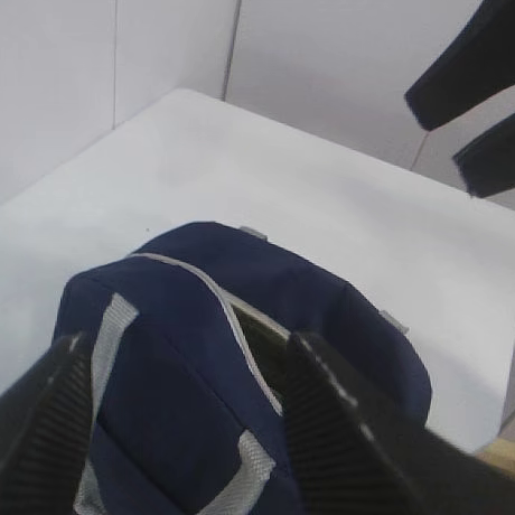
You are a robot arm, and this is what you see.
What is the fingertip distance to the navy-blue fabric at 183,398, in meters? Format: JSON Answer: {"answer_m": 0.134}
